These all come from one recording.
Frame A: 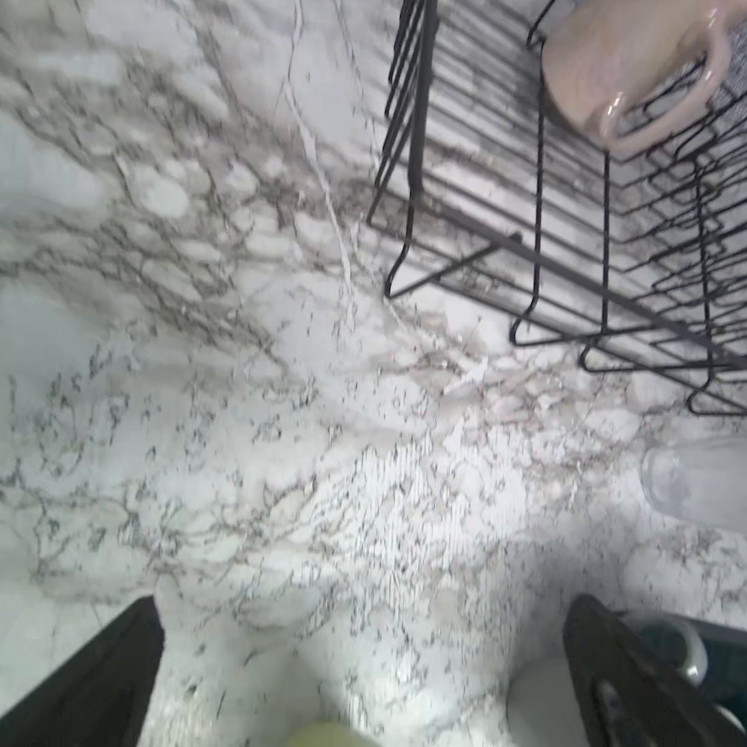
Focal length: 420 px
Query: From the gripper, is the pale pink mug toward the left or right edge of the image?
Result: right
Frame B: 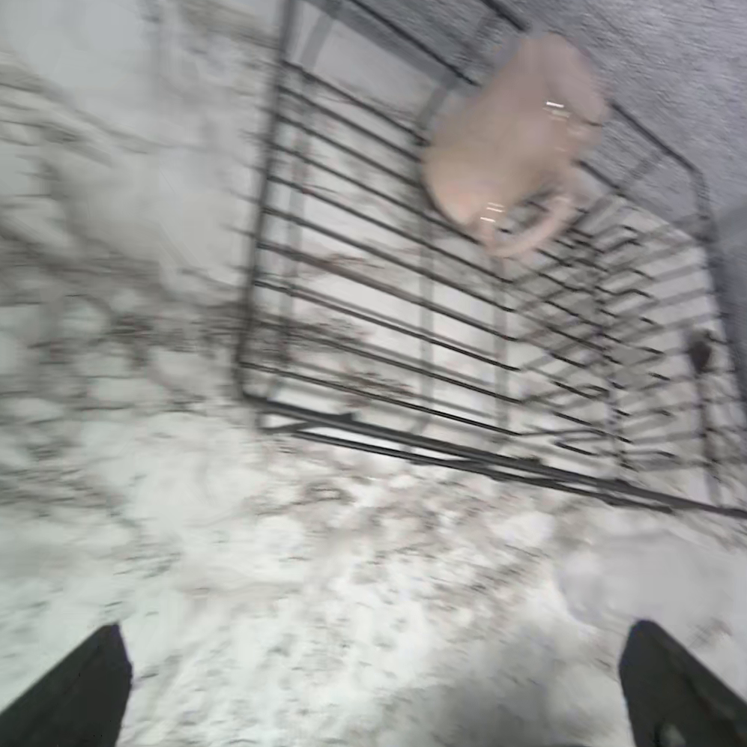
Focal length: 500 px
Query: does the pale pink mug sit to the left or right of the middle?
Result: right
